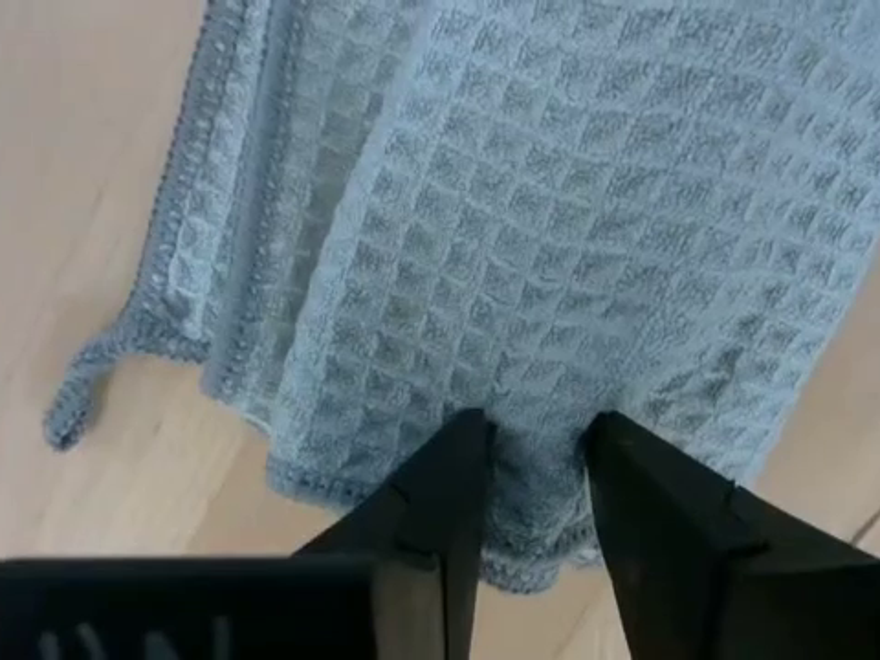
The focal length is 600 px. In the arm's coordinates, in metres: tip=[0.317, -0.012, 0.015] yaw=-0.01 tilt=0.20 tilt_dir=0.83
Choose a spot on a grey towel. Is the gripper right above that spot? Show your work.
Grey towel: at (582, 239)
Where the gripper would land: (531, 439)
Offset right in the image ≈ 0.005 m
Offset up in the image ≈ 0.037 m
Image right, in the arm's axes = (cos(yaw), sin(yaw)) = (cos(-0.01), sin(-0.01)) = (1.000, -0.010)
Image up, in the arm's axes = (-sin(yaw), cos(yaw)) = (0.010, 1.000)
Move = offset right · image right + offset up · image up = 0.005 · (1.000, -0.010) + 0.037 · (0.010, 1.000) = (0.005, 0.037) m
Goal = tip + move = (0.317, -0.012) + (0.005, 0.037) = (0.322, 0.025) m
Length of the move = √(0.005² + 0.037²) = 0.037 m
Lined up (within 0.02 m)? 0.037 ≥ 0.02, so no
